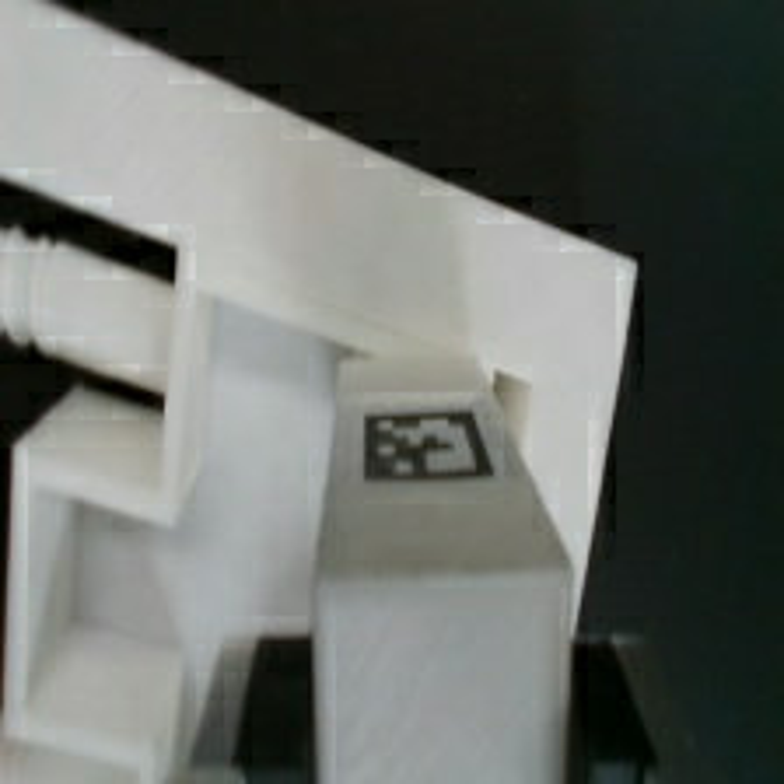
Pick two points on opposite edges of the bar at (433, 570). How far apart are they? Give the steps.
Real size ≈ 2.9 cm
Endpoints: (320, 570), (568, 570)
Apparent size = 568 - 320 = 248 px
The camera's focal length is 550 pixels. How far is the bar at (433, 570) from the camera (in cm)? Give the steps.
Distance from the camera = focal length × real size / apparent size = 550 × 2.9 / 248 = 6.4 cm
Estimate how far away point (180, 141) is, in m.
0.115
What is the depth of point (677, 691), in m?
0.176
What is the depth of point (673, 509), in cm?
16.8
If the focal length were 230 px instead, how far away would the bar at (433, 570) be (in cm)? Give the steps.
Distance from the camera = focal length × real size / apparent size = 230 × 2.9 / 248 = 2.7 cm
